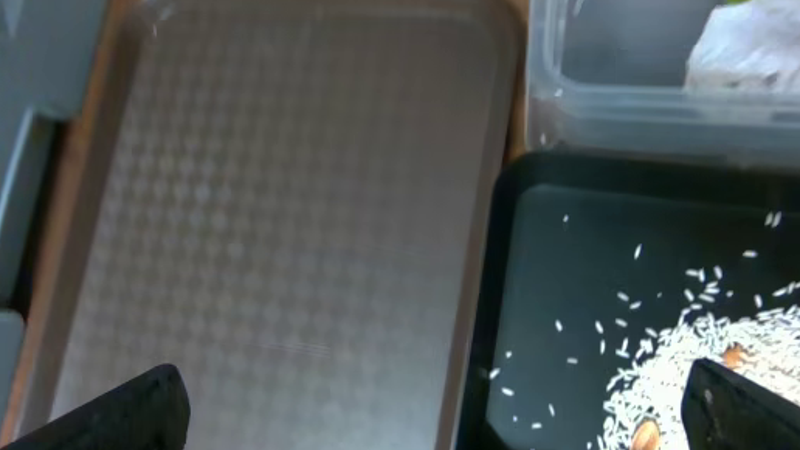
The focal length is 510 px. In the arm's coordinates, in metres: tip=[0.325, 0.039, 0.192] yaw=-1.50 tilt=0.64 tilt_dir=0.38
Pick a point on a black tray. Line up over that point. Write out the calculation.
Black tray: at (682, 210)
Spot straight below the gripper: (504, 346)
Offset right in the image ≈ 0.100 m
Offset up in the image ≈ 0.074 m
Image right, in the arm's axes = (cos(yaw), sin(yaw)) = (cos(-1.50), sin(-1.50)) = (0.071, -0.997)
Image up, in the arm's axes = (-sin(yaw), cos(yaw)) = (0.997, 0.071)
Move = offset right × image right + offset up × image up = 0.100 × (0.071, -0.997) + 0.074 × (0.997, 0.071) = (0.081, -0.094) m
New position = tip + move = (0.325, 0.039) + (0.081, -0.094) = (0.406, -0.055) m
Length of the move = √(0.081² + (-0.094)²) = 0.124 m
Lined up before moving (within 0.02 m)? 0.124 ≥ 0.02, so no
